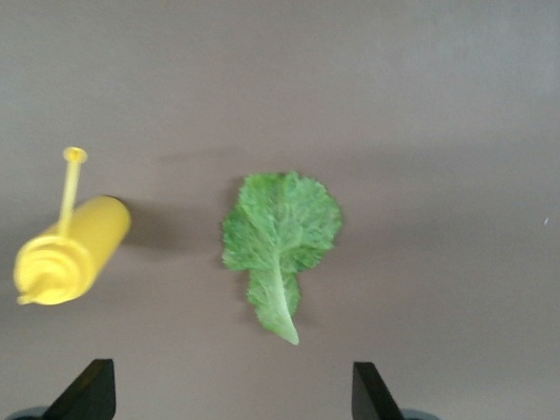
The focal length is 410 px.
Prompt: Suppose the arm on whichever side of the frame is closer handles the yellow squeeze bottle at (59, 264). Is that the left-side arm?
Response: yes

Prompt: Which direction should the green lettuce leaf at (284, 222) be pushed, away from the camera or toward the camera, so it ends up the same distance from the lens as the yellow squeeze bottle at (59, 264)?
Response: toward the camera

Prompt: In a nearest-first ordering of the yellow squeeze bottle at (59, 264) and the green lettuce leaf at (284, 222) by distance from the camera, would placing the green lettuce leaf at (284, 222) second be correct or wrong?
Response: correct

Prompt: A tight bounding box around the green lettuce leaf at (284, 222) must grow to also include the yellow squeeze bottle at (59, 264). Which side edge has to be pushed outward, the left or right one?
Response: left

